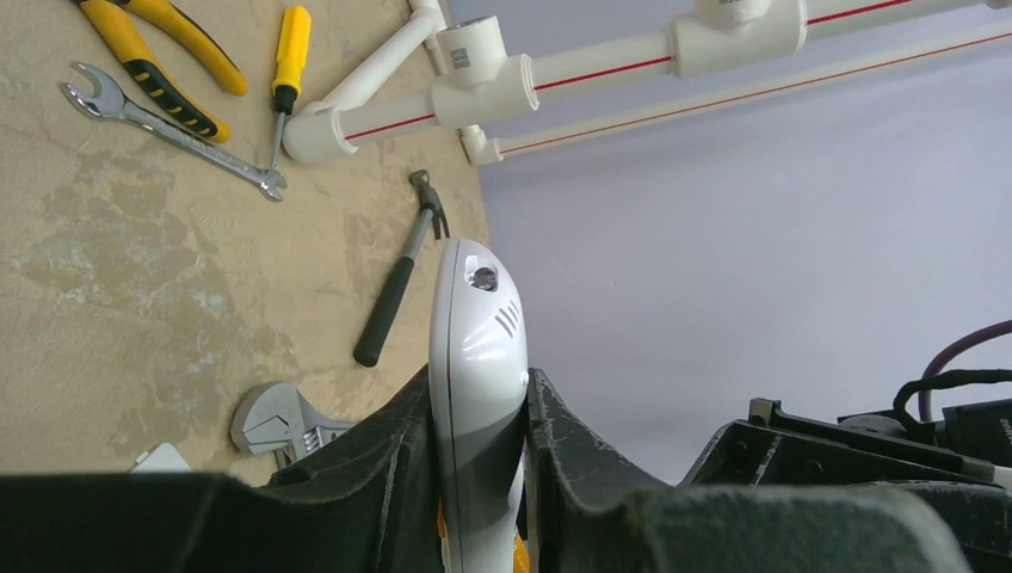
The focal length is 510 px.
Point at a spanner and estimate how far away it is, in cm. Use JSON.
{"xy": [103, 106], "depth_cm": 24.1}
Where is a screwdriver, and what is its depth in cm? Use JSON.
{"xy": [292, 42], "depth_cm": 37.3}
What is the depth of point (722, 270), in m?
0.760
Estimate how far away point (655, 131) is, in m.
0.766
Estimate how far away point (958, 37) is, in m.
0.602
